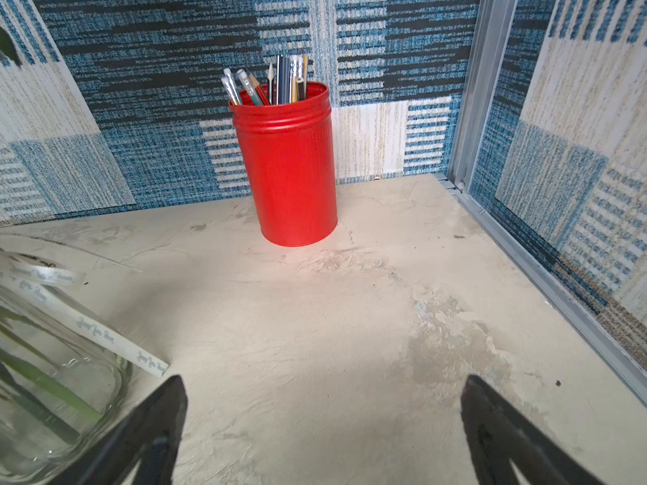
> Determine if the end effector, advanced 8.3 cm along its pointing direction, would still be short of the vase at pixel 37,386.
no
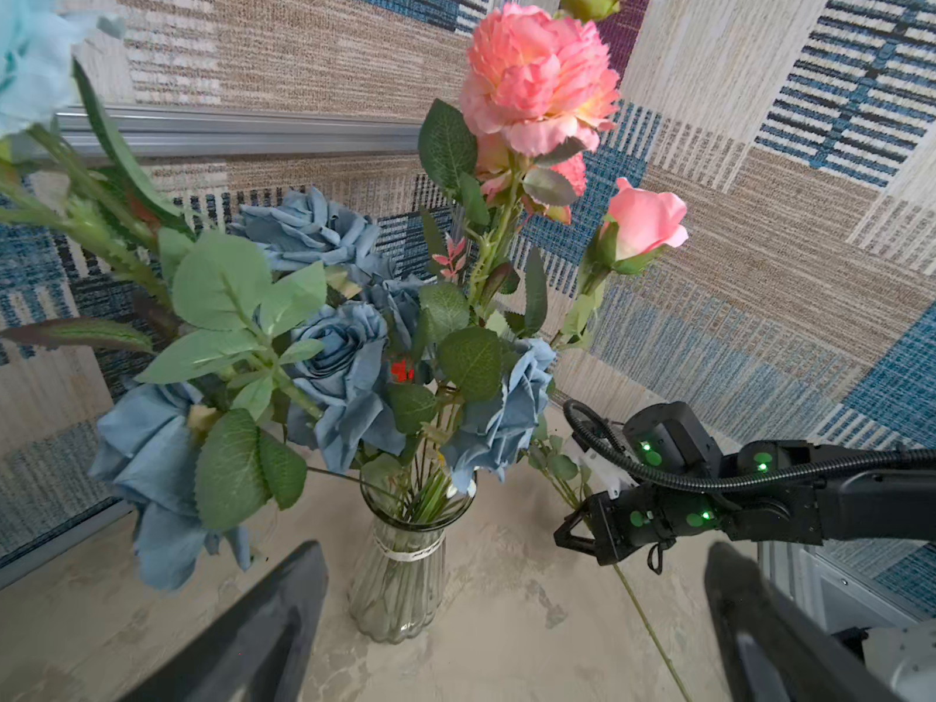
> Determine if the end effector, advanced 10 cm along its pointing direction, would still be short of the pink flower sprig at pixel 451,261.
yes
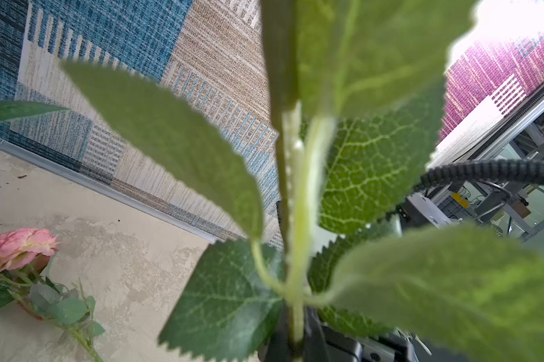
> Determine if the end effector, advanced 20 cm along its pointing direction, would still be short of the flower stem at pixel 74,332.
no
